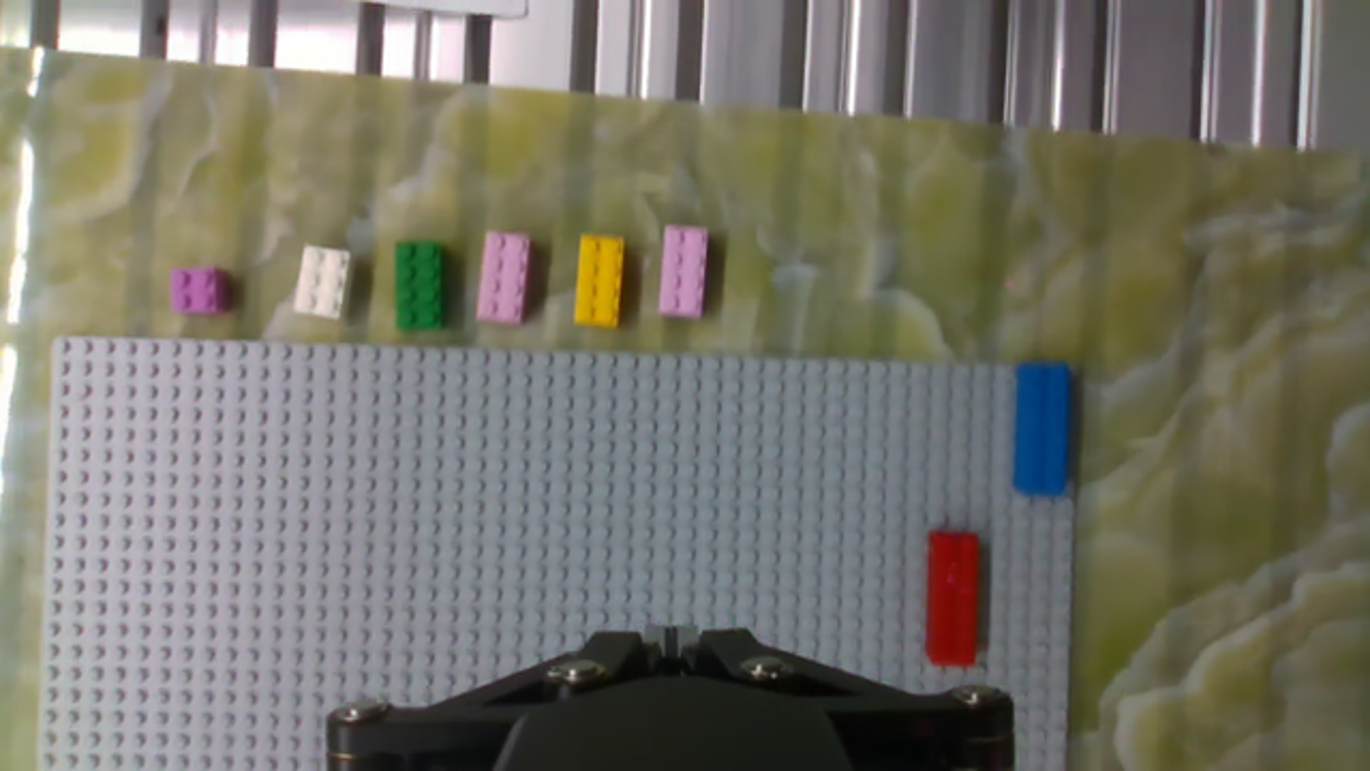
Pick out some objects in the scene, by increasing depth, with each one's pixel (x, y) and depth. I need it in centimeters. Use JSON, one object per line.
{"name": "pink lego brick", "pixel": [193, 290], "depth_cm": 35.1}
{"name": "white lego brick", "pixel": [324, 279], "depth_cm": 35.3}
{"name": "green lego brick", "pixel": [418, 264], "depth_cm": 35.4}
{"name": "pink lego brick", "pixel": [501, 294], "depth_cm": 35.5}
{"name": "gray lego baseplate", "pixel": [249, 542], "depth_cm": 35.7}
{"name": "red lego brick", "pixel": [953, 560], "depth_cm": 35.7}
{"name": "yellow lego brick", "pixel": [600, 273], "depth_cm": 35.8}
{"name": "pink lego brick", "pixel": [683, 258], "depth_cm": 35.9}
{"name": "blue lego brick", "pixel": [1043, 388], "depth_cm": 36.0}

